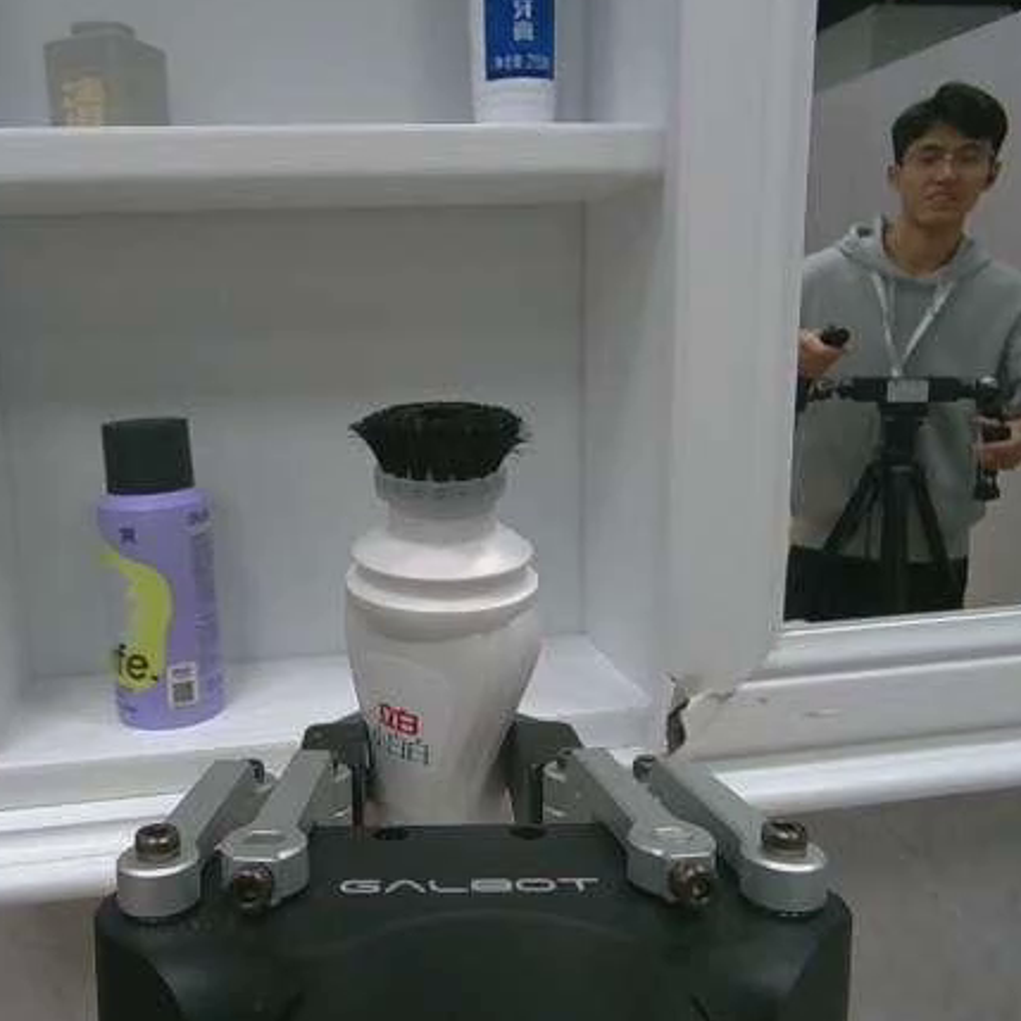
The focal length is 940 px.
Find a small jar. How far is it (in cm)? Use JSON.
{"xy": [105, 77], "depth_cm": 32.0}
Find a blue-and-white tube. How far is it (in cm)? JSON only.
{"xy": [517, 27], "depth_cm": 34.6}
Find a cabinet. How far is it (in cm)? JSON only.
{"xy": [270, 160], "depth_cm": 30.0}
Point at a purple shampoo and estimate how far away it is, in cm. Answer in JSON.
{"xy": [160, 574], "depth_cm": 34.3}
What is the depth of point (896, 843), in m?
0.50
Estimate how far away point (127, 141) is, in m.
0.29
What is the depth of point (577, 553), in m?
0.44
